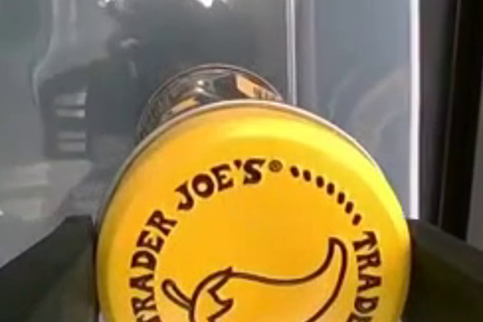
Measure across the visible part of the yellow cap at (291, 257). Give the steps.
Real span ~ 4.7 cm
Endpoints: (97, 257), (408, 257)
Apparent span = 408 - 97 = 311 px
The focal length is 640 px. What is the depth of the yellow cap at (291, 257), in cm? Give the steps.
Depth = focal length * real span / apparent span = 640 * 4.7 / 311 = 9.7 cm
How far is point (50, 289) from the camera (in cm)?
8.0
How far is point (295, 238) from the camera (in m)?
0.095
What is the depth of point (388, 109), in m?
0.213
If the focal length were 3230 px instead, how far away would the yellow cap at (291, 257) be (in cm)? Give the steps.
Depth = focal length * real span / apparent span = 3230 * 4.7 / 311 = 48.8 cm
